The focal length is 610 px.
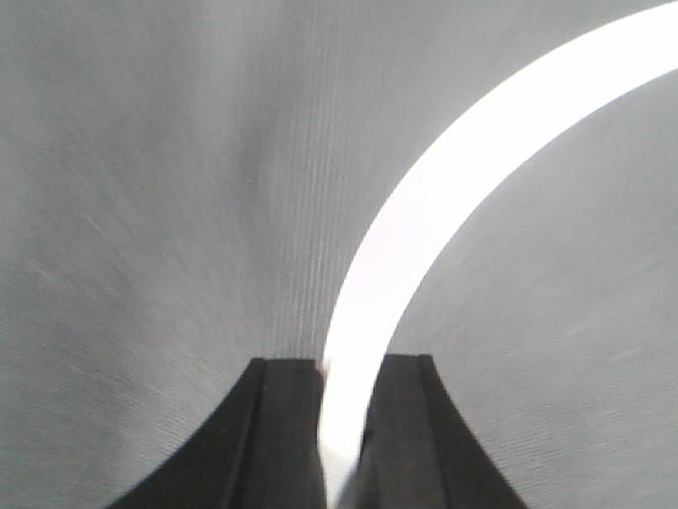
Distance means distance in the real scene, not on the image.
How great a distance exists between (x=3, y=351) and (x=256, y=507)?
185 mm

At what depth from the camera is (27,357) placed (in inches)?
8.93

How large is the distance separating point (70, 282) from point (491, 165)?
0.180 meters

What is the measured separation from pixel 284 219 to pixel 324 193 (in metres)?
0.018

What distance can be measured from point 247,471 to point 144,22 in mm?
196

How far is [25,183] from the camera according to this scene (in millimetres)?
228

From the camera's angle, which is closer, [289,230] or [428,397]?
[428,397]

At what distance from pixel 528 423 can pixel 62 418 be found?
174 millimetres

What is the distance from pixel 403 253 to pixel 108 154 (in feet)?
0.535

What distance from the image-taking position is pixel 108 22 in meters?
0.229

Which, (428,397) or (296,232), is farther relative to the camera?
(296,232)

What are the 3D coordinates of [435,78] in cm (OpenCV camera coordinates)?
(3.8, -6.9, 23.5)

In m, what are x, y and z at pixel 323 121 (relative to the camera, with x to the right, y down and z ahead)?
(-0.006, -0.052, 0.233)

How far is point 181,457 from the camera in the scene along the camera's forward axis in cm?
8.5

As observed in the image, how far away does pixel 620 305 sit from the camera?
0.241 m

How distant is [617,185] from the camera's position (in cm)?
24.0

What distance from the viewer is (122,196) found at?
0.229 m

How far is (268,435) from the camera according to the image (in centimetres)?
9.3

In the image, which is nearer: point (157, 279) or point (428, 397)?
point (428, 397)

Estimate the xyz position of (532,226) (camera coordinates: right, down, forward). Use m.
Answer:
(0.075, -0.011, 0.238)

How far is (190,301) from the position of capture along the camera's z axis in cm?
22.9
